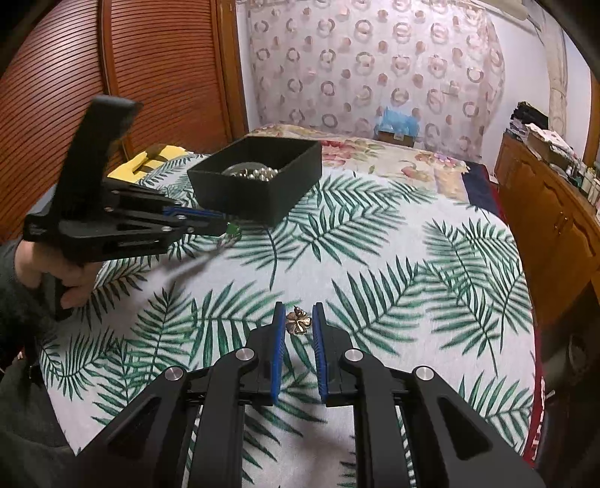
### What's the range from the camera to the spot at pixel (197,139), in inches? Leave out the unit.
42.6

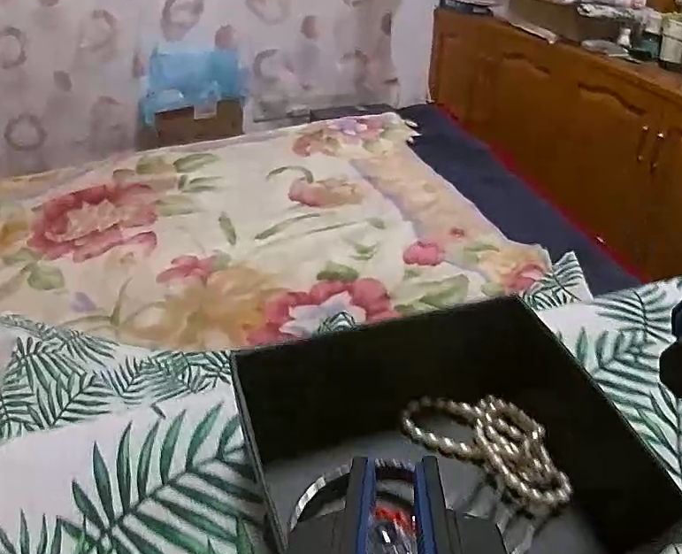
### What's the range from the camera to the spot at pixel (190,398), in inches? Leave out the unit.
10.0

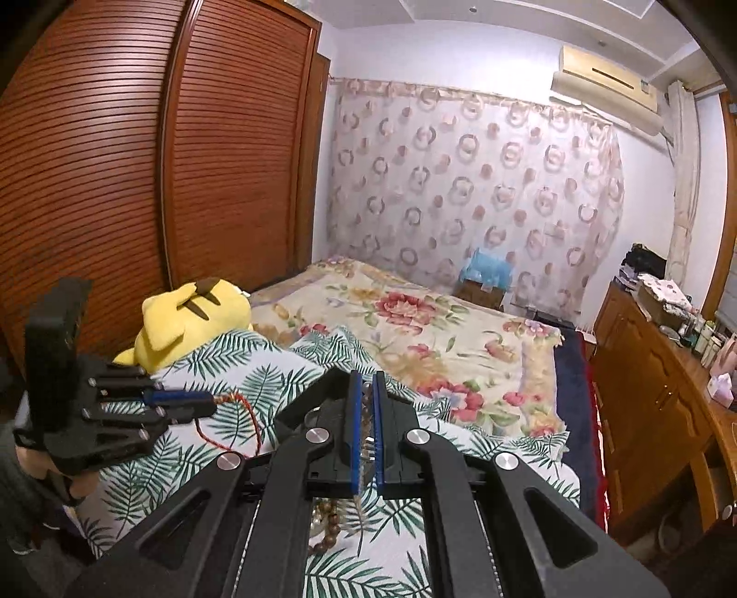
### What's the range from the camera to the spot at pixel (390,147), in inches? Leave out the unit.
74.8

